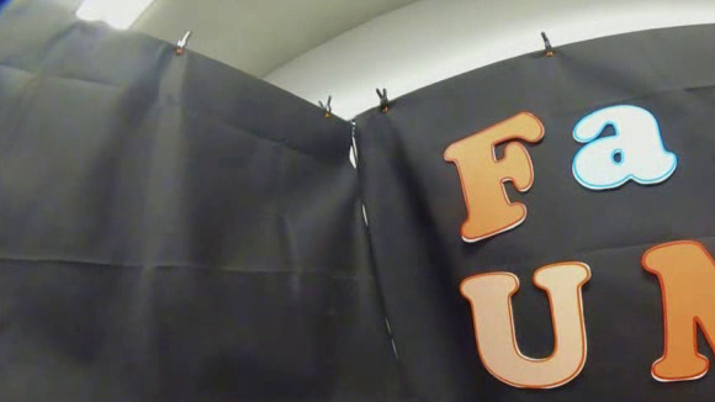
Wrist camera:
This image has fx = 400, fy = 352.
Operator: What distance separates the spot at (494, 324) from the camera?
Robot: 82.5 centimeters.
Operator: What distance is the spot at (663, 41) from the camera at?
Robot: 71.0 centimeters.
Operator: Which is nearer to us in this shot, the spot at (454, 387) or the spot at (343, 209)?
Robot: The spot at (454, 387).
Operator: Quick one: depth of the spot at (427, 377)?
Robot: 92.2 centimeters.
Operator: depth of the spot at (565, 236)
Robot: 75.7 centimeters.
